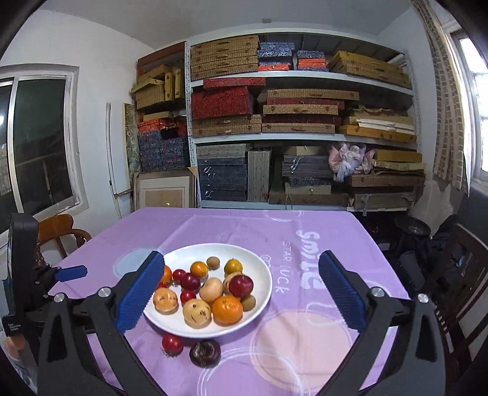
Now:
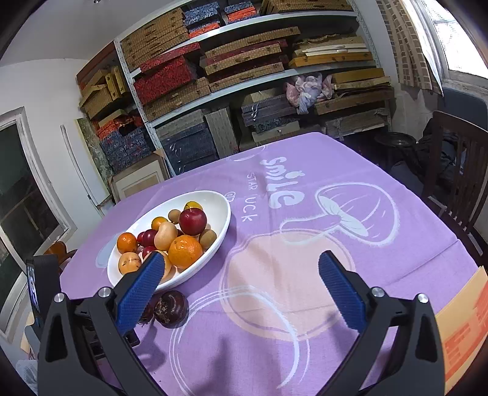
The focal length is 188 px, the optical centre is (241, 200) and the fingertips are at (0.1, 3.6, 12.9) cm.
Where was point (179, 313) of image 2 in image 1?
[215, 359]
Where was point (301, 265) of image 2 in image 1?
[317, 342]
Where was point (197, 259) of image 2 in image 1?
[238, 319]
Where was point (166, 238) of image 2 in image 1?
[213, 294]
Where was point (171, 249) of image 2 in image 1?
[218, 305]
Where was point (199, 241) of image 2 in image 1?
[242, 303]
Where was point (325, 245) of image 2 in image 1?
[337, 332]
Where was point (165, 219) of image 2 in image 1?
[205, 266]
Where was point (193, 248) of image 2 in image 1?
[237, 309]
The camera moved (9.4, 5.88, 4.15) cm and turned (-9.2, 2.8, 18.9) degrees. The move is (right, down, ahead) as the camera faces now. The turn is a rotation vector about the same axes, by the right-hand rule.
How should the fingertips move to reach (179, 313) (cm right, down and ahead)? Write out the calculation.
In image 1: (215, 359)
Lens distortion: too large to triangulate
Depth by eye ≈ 17.7 cm
Right of the camera ≈ -7.0 cm
Down from the camera ≈ 12.8 cm
From the fingertips = (right, down, depth) - fingertips = (-7.0, 12.8, 17.7) - (0.1, 3.6, 12.9) = (-7.1, 9.2, 4.8) cm
Between the fingers? no
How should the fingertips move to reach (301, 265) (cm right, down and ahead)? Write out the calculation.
In image 1: (317, 342)
Lens distortion: too large to triangulate
Depth by eye ≈ 20.2 cm
Right of the camera ≈ 7.1 cm
Down from the camera ≈ 7.5 cm
From the fingertips = (right, down, depth) - fingertips = (7.1, 7.5, 20.2) - (0.1, 3.6, 12.9) = (7.0, 3.9, 7.3) cm
Between the fingers? no
